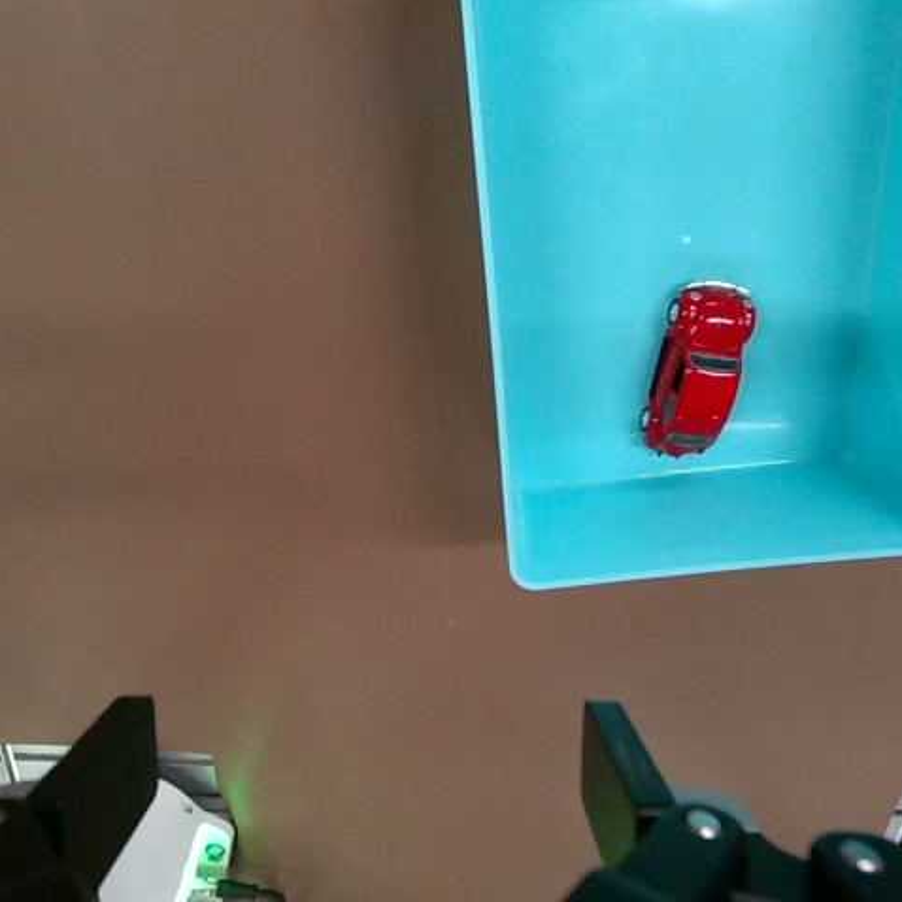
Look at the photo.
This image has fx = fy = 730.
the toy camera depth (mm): 420
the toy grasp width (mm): 47
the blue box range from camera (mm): 401
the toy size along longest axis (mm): 106
